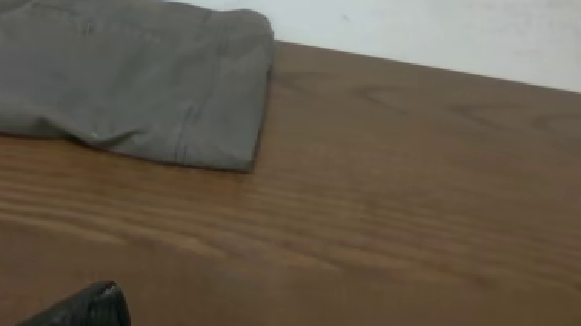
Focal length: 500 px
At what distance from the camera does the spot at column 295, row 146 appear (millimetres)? 428
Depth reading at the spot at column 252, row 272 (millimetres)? 317
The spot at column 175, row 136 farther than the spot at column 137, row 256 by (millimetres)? 70
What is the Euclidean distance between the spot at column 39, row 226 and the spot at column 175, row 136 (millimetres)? 107
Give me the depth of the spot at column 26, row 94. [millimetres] 395
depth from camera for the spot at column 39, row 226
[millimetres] 330
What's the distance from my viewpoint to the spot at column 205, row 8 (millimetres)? 573
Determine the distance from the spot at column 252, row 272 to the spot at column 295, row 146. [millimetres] 140
